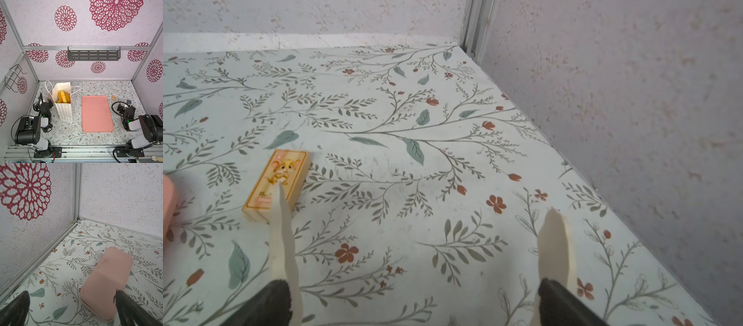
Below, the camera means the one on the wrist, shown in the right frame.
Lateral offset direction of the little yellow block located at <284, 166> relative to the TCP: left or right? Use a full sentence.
Relative to my fingers, the little yellow block located at <284, 166> is on my left.
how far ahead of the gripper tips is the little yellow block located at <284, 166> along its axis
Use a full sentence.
The axial distance from the jaws to the little yellow block located at <284, 166> is 12.3 centimetres.
